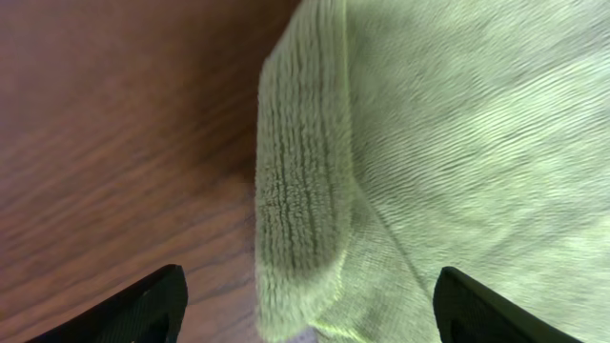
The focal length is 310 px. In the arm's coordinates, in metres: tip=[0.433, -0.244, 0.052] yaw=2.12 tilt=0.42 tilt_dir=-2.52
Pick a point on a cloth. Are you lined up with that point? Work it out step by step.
Cloth: at (433, 163)
Going straight down, the gripper lands at: (306, 262)
Error right in the image ≈ 0.057 m
Error up in the image ≈ 0.036 m
Image right, in the arm's axes = (cos(yaw), sin(yaw)) = (cos(2.12), sin(2.12)) = (-0.522, 0.853)
Image up, in the arm's axes = (-sin(yaw), cos(yaw)) = (-0.853, -0.522)
Move = error right · image right + error up · image up = 0.057 · (-0.522, 0.853) + 0.036 · (-0.853, -0.522) = (-0.060, 0.030) m
Target = tip + move = (0.433, -0.244) + (-0.060, 0.030) = (0.373, -0.214) m
Length of the move = √((-0.060)² + 0.030²) = 0.067 m
Lined up (within 0.02 m)? 0.067 ≥ 0.02, so no
